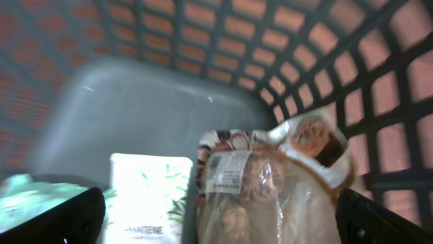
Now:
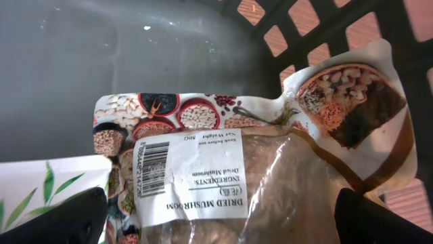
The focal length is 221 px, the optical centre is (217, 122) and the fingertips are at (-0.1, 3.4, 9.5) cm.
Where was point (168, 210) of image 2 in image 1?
[214, 186]
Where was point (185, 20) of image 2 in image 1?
[230, 97]
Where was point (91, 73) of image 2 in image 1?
[181, 119]
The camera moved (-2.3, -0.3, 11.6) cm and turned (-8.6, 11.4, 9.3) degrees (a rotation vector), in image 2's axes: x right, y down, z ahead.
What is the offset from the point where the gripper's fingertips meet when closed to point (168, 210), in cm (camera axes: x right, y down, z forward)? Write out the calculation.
Same point in image 1: (214, 186)
Lens distortion: small
Corrected for the turn = (214, 186) rotated by (8.6, -11.4, -9.3) degrees = (178, 155)
Shift in y = 155 - 210 = -55 px
Pixels from centre = 155 - 122 = 33 px
Depth = (focal length · move down - pixels from centre · move ahead) / shift = (221 · (-0.3) - 33 · 11.6) / (-55) = (-66.3 - 382.8) / (-55) = -449.1 / (-55) = 8.2 cm
Right of the camera = (x - centre x) · depth / focal length = (168 - 217) · 8.2 / 221 = -1.8 cm
Down from the camera = (y - centre y) · depth / focal length = (210 - 122) · 8.2 / 221 = 3.3 cm
From the fingertips = (right, down, depth) - fingertips = (-1.8, 3.3, 8.2) - (-0.1, 3.4, 9.5) = (-1.7, -0.1, -1.3) cm
Between the fingers? yes
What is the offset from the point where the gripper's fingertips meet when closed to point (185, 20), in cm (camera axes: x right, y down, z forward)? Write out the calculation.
Same point in image 1: (230, 97)
Lens distortion: small
Corrected for the turn = (230, 97) rotated by (8.6, -11.4, -9.3) degrees = (178, 64)
Shift in y = 64 - 20 = 44 px
Pixels from centre = 64 - 122 = -58 px
Depth = (focal length · move down - pixels from centre · move ahead) / shift = (221 · (-0.3) - (-58) · 11.6) / 44 = (-66.3 - (-672.8)) / 44 = 606.5 / 44 = 13.8 cm
Right of the camera = (x - centre x) · depth / focal length = (185 - 217) · 13.8 / 221 = -2.0 cm
Down from the camera = (y - centre y) · depth / focal length = (20 - 122) · 13.8 / 221 = -6.4 cm
From the fingertips = (right, down, depth) - fingertips = (-2.0, -6.4, 13.8) - (-0.1, 3.4, 9.5) = (-1.9, -9.8, 4.3) cm
Between the fingers? no
